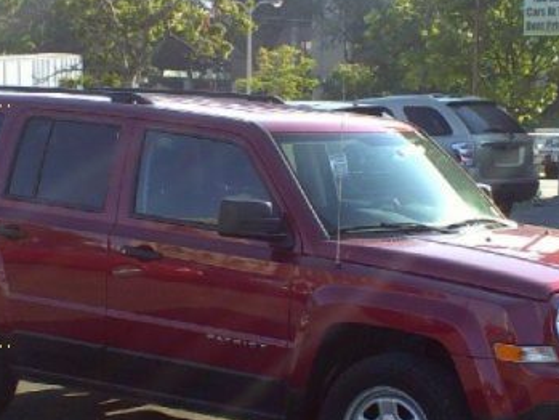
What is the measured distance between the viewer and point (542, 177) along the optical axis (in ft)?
119

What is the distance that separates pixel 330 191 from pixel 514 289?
135cm

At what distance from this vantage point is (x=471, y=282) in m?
7.07

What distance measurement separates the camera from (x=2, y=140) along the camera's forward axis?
9047 millimetres

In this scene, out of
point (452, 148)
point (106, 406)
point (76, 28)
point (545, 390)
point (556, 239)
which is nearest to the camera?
point (545, 390)

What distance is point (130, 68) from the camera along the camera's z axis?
168 feet

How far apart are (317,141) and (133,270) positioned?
3.85 ft

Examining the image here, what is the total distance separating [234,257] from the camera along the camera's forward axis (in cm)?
780

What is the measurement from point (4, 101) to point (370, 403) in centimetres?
312

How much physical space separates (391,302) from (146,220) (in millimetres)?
1643

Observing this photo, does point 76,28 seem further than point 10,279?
Yes

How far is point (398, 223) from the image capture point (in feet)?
25.9

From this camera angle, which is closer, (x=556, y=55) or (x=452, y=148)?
(x=452, y=148)

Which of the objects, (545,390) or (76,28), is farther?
(76,28)

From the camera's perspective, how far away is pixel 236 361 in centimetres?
777

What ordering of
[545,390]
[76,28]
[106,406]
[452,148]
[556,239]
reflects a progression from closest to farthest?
[545,390]
[556,239]
[106,406]
[452,148]
[76,28]

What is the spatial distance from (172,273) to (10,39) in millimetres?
70056

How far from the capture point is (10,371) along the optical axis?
8953 millimetres

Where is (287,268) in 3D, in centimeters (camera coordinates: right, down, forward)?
(4, 28, 760)

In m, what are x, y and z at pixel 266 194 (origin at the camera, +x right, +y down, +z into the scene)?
(-0.06, -0.08, 7.85)

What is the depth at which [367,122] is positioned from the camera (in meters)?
8.70

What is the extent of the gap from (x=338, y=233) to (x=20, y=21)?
227ft

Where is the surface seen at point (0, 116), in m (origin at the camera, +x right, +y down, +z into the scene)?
(-1.61, -0.54, 9.12)
